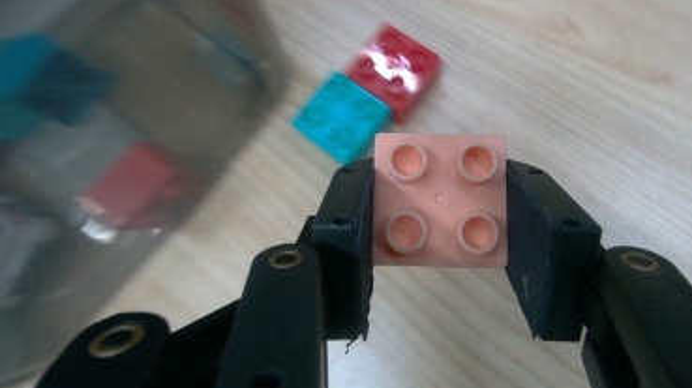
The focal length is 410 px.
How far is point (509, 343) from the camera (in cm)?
16.3
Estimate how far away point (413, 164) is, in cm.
11.1
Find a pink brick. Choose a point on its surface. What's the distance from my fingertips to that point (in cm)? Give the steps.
Where the fingertips would meet: pixel (429, 199), depth ≈ 11.2 cm
Pink brick: pixel (439, 222), depth ≈ 10.6 cm
Forward = object depth − fingertip depth = 10.6 − 11.2 = -0.6 cm
Right of the fingertips ≈ 0.2 cm
Down from the fingertips ≈ 0.6 cm
Straight-line distance = √(forward² + right² + down²) = √((-0.6)² + 0.2² + 0.6²) = 0.9 cm
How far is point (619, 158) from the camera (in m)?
0.179
